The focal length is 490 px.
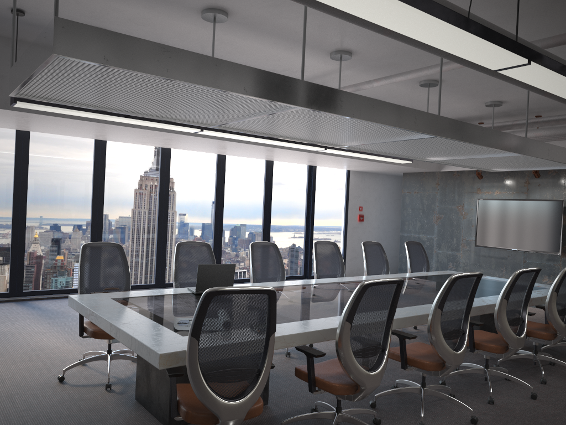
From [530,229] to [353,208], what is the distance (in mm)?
3959

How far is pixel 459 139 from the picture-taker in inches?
184

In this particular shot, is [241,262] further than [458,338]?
Yes

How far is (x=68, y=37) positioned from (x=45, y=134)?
5678 millimetres

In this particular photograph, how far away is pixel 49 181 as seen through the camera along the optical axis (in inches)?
301

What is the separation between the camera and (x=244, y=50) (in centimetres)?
558

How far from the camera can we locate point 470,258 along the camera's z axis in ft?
32.5

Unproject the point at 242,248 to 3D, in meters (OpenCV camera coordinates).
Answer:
(-0.81, 0.72, 9.87)

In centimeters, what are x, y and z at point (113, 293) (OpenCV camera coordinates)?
(-151, 71, 436)

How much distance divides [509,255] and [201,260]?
6.51 metres

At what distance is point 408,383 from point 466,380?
93 cm

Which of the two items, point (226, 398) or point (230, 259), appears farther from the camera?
point (230, 259)

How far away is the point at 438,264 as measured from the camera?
1052 centimetres

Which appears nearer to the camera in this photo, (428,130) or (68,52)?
(68,52)

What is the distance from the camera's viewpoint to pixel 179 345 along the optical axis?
2826 millimetres

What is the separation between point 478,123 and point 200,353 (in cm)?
809

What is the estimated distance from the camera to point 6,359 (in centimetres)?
469

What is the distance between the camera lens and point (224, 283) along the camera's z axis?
4592mm

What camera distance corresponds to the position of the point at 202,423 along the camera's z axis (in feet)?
8.61

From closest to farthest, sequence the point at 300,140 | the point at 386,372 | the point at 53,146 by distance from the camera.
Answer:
1. the point at 386,372
2. the point at 300,140
3. the point at 53,146

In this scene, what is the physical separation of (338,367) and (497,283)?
3.61 m

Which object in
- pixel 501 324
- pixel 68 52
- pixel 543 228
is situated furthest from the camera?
pixel 543 228

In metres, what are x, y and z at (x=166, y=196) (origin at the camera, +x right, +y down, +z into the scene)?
(-2.10, -0.29, 8.82)
